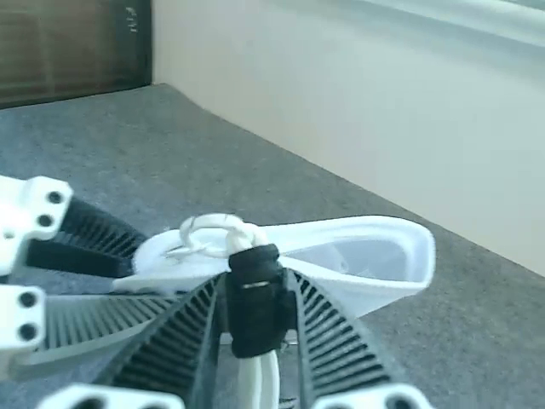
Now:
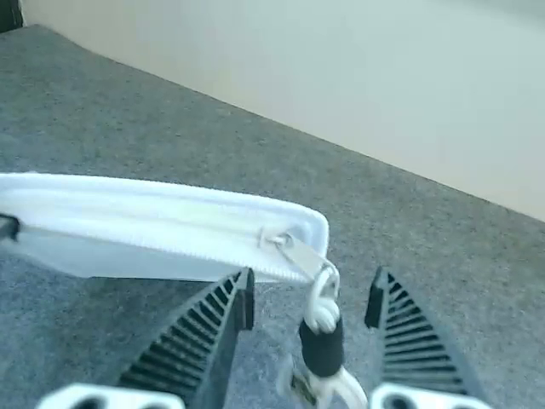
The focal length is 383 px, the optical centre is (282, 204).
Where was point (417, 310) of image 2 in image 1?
on the gripper
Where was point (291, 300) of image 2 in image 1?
hidden
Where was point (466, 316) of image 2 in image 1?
out of view
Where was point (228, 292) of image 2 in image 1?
on the gripper
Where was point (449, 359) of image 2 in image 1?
on the gripper
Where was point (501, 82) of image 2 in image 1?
out of view
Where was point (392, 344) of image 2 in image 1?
on the gripper
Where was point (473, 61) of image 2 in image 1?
out of view
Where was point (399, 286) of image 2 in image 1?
on the gripper
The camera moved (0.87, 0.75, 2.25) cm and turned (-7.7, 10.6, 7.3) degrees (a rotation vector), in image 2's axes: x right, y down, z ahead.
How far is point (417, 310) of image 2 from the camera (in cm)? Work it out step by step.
Match in image 1: it moves with the camera, so can't triangulate
Estimated depth: about 10.1 cm
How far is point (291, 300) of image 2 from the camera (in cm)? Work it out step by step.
Match in image 1: hidden, so can't triangulate
Estimated depth: about 31.6 cm
